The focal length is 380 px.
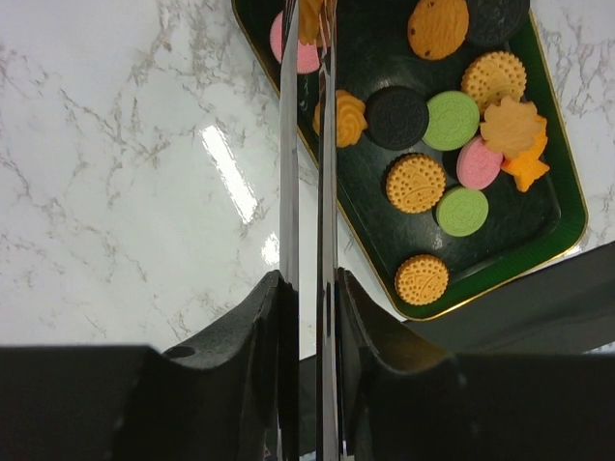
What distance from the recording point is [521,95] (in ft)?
0.933

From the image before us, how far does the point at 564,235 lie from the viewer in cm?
32.9

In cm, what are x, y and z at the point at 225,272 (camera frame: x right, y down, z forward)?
(-7.3, 3.7, 33.9)

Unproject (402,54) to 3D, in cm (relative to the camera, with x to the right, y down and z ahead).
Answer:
(7.1, -13.2, 28.1)

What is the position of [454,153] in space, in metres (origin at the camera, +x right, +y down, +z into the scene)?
(0.121, -0.063, 0.308)

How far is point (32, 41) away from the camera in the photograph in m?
0.270

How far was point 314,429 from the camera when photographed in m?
0.400

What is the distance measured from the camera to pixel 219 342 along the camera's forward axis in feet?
0.262

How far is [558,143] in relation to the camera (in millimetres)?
296

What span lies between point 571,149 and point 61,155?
0.420m

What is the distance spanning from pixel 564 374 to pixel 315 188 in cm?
29.5

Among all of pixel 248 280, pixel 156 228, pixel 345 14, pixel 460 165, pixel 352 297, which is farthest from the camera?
pixel 248 280

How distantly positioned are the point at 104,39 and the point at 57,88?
2.05 inches

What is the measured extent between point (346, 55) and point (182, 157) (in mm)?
149

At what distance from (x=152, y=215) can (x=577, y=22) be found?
368mm

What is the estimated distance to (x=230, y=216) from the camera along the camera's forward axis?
0.322m

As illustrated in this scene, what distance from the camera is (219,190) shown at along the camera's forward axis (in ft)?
1.030

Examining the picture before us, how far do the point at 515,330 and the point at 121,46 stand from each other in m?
0.426

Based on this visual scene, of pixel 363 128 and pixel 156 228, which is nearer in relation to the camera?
pixel 363 128

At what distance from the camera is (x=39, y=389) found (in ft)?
0.107

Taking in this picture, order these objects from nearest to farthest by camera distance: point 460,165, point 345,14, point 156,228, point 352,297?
1. point 352,297
2. point 345,14
3. point 460,165
4. point 156,228

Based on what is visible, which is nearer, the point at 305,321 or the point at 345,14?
the point at 345,14
